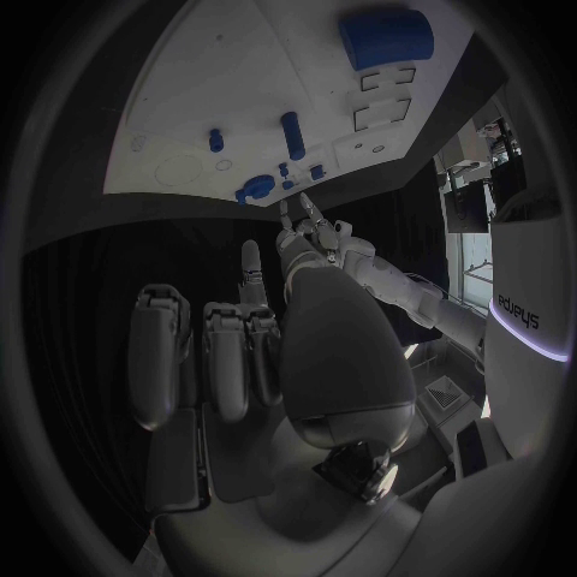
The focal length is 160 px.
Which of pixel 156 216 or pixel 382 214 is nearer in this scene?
pixel 156 216

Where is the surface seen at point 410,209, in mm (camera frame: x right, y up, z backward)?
(977, 472, -971)

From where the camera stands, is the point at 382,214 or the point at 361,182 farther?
the point at 382,214

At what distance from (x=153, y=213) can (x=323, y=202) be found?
0.544 m

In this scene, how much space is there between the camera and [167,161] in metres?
0.137

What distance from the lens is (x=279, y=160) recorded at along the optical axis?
0.224 meters

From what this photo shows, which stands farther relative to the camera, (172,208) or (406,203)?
(406,203)

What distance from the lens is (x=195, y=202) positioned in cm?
27.1

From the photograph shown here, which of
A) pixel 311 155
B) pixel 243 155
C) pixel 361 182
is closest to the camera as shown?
pixel 243 155

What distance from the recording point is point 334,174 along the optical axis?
325 millimetres

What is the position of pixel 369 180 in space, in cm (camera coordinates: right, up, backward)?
(26.6, 26.1, -42.1)

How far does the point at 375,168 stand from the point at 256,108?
14.11 inches

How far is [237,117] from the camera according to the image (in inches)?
4.32

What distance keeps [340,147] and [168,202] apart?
0.296m

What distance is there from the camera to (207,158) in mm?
165

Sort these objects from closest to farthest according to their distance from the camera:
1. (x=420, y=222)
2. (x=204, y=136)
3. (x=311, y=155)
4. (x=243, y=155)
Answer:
(x=204, y=136)
(x=243, y=155)
(x=311, y=155)
(x=420, y=222)

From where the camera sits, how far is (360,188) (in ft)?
1.567

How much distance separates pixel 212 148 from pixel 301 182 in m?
0.249

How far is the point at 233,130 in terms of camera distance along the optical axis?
0.124 m

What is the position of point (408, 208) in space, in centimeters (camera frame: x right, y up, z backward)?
(95.4, 47.8, -97.4)

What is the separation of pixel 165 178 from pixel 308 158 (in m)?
0.214

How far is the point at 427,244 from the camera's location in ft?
3.131

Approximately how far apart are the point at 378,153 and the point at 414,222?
1.144 metres
